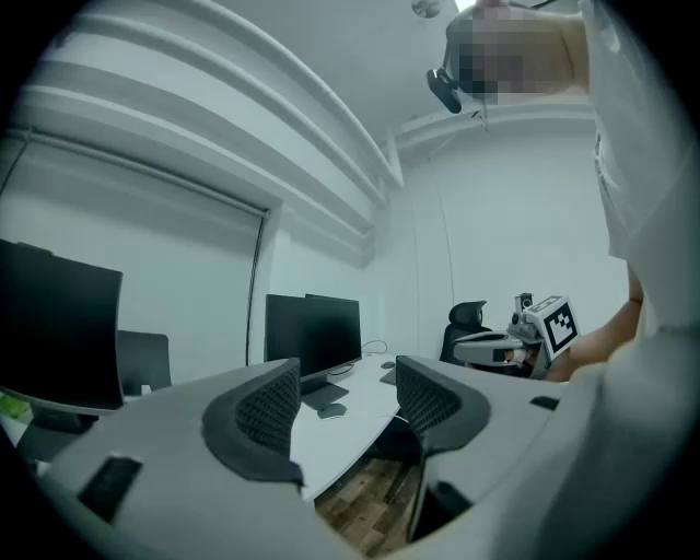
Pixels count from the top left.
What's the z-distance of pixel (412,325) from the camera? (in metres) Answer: 1.421 m.
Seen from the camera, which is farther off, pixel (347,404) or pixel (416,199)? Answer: Pixel (416,199).
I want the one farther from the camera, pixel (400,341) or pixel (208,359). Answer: Pixel (400,341).
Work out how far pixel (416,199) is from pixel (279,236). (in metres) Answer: 1.488 m.
